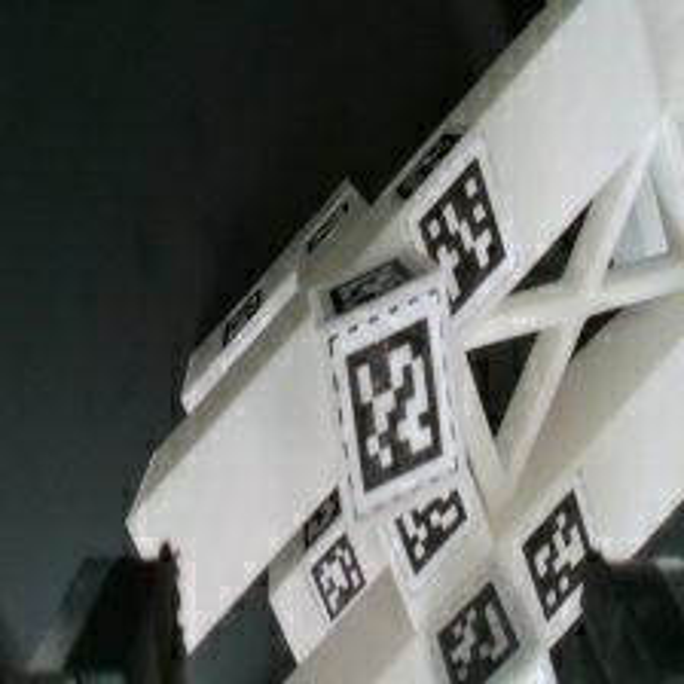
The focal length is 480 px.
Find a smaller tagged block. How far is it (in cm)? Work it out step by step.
Position in the image: (392, 371)
Opposite edges: (333, 391), (454, 375)
Size in the image = √((454 − 333)² + (391 − 375)²) = 122 px
True size ≈ 2.9 cm
Depth = focal length × true size / size in the image = 480 × 2.9 / 122 = 11.4 cm
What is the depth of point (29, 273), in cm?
22.3
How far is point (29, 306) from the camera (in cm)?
22.5
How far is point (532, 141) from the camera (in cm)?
14.6
